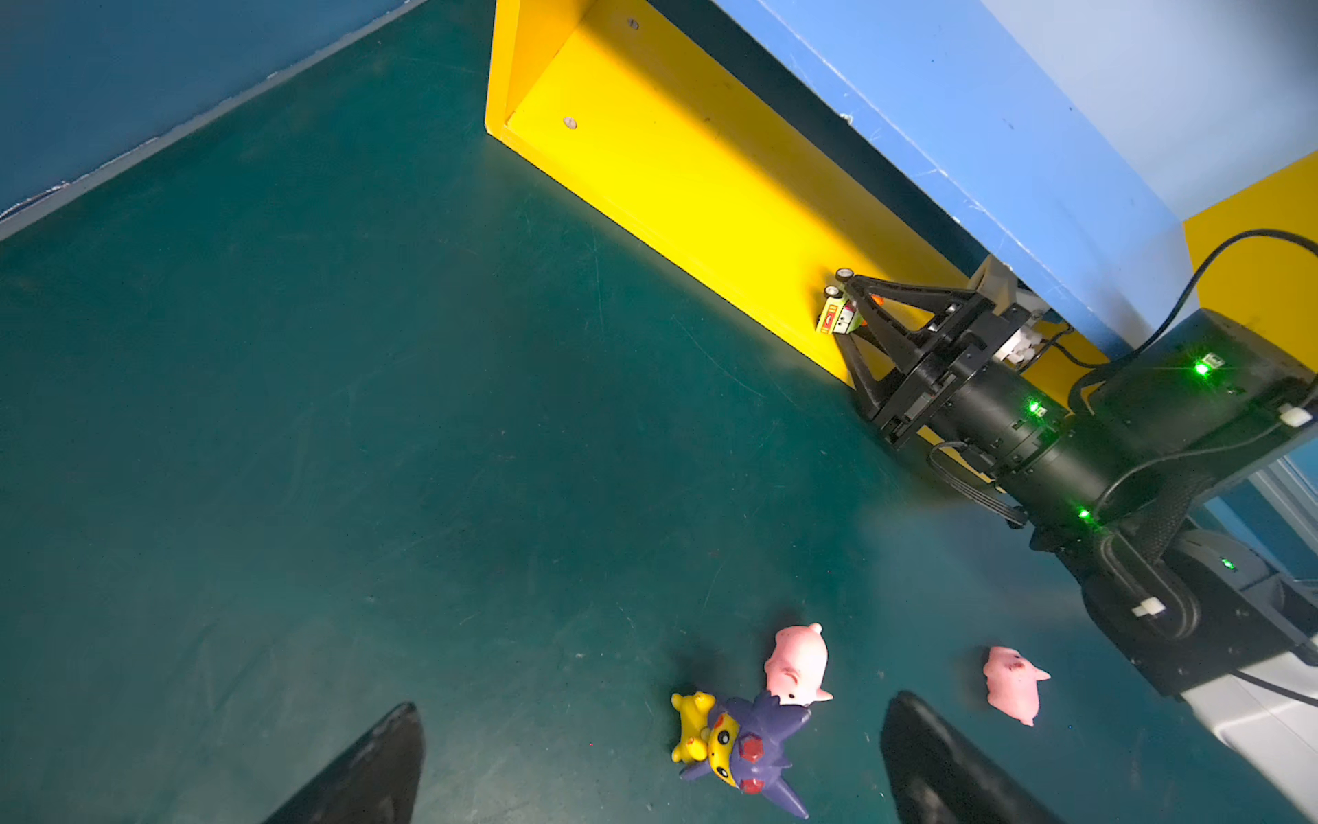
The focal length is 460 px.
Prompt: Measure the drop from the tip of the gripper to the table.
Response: 14.9 centimetres.

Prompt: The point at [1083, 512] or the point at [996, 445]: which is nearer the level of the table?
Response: The point at [996, 445].

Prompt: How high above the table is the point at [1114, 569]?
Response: 12.6 centimetres.

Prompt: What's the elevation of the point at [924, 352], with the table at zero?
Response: 8.4 centimetres.

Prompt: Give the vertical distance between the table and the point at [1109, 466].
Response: 12.7 centimetres.

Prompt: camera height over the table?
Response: 24.5 centimetres.

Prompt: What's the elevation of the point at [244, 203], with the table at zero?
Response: 0.0 centimetres.

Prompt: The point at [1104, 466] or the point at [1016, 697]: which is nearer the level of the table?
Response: The point at [1016, 697].

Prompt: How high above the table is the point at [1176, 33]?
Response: 17.4 centimetres.

